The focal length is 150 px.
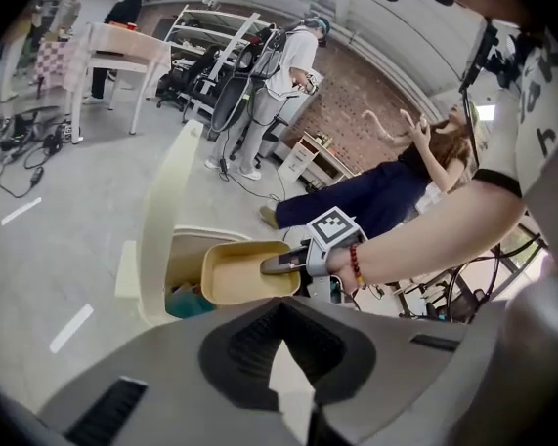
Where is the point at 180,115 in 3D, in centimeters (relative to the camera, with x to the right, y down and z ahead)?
(-127.6, -142.1, 145.9)

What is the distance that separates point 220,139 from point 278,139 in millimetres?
819

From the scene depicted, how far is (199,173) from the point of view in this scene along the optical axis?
102.6 centimetres

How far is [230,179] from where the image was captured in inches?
48.65

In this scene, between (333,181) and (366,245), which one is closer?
(366,245)

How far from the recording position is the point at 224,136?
3.492 feet

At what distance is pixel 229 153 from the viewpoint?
3.901ft

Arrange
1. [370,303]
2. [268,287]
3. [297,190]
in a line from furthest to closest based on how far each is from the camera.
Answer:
[297,190] > [370,303] > [268,287]

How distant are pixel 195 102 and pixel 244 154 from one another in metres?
1.69

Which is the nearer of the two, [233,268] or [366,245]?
[366,245]

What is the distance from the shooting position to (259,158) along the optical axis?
2033 mm

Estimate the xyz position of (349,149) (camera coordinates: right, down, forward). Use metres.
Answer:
(1.172, -1.222, 2.198)

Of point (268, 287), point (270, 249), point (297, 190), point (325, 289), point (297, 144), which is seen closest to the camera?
point (325, 289)

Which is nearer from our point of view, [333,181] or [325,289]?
[325,289]

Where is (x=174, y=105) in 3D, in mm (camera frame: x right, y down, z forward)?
(-1519, -1745, 1550)

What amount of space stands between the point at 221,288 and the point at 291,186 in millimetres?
1920

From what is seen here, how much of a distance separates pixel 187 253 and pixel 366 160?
277.5 cm

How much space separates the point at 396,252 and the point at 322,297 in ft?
0.41

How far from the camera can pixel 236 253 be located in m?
0.30

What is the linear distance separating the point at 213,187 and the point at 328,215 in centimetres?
99.6

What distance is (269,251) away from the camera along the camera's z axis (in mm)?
315

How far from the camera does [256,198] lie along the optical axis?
1.29 metres

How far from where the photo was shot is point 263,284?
261 mm
